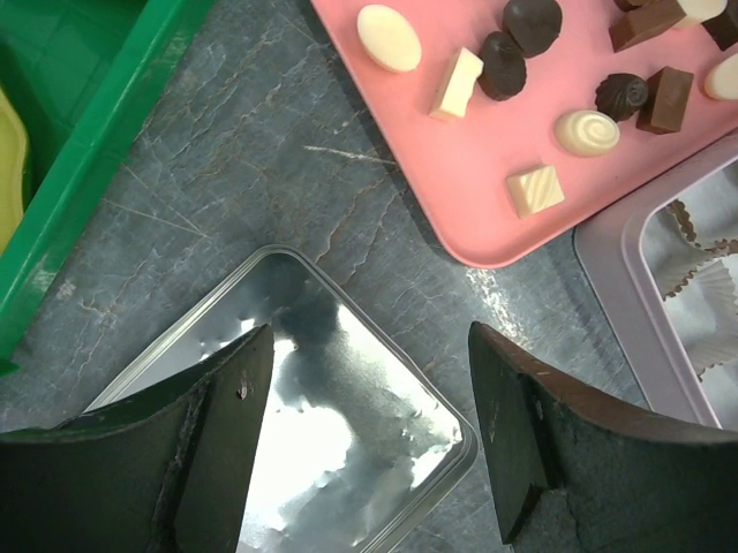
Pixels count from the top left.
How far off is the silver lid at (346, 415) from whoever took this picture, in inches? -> 10.7 inches
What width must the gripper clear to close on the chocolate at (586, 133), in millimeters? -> 37 millimeters
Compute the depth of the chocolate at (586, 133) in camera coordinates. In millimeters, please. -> 264 millimeters
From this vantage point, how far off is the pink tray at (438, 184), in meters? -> 0.266 meters
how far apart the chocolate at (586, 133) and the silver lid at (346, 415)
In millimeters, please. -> 220 millimeters
